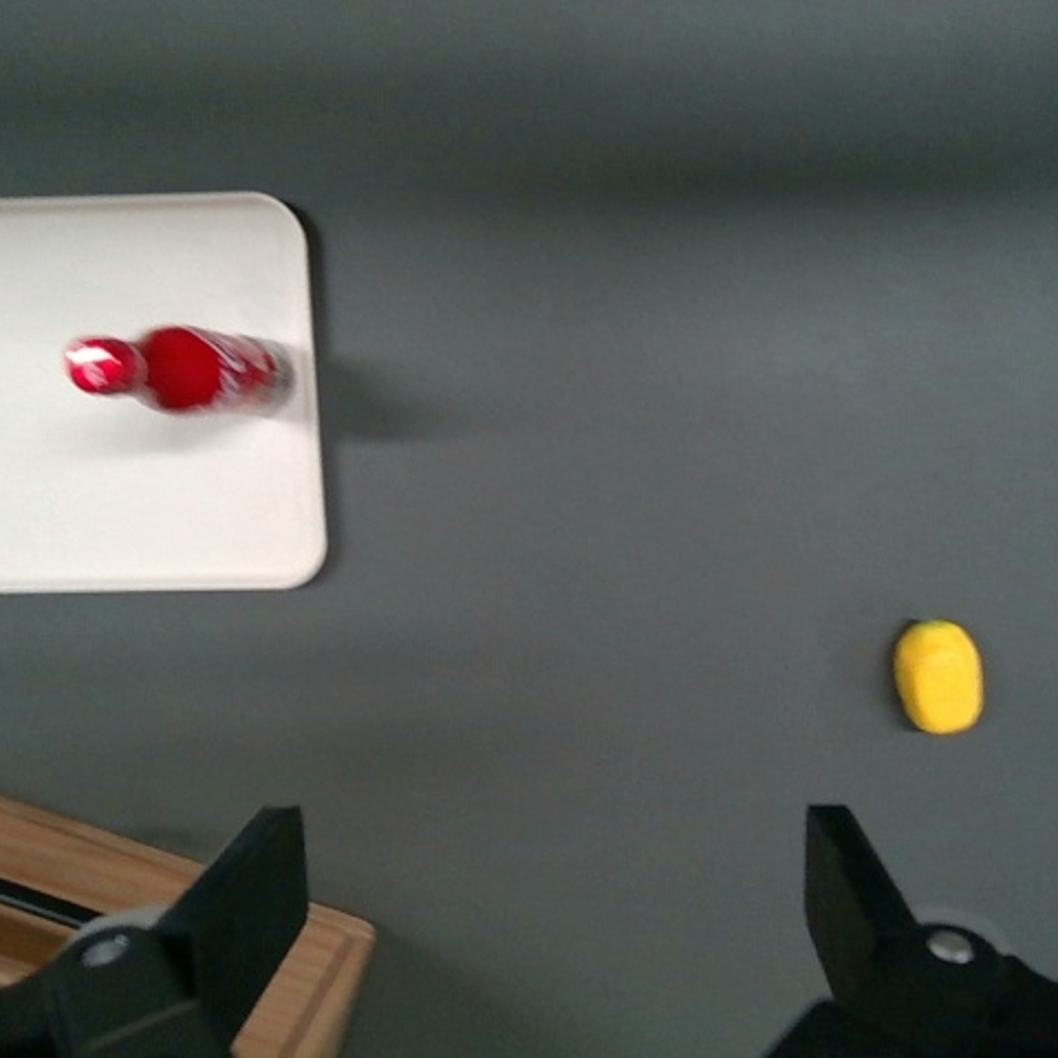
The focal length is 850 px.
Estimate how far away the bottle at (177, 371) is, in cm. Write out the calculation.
Real span ≈ 4.5 cm
Opposite edges: (177, 327), (177, 411)
Span in pixels = 411 - 327 = 84 px
Depth = focal length * real span / span in pixels = 850 * 4.5 / 84 = 45.5 cm
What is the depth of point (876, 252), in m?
0.563
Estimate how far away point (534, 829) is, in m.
0.627
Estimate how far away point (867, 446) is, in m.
0.583
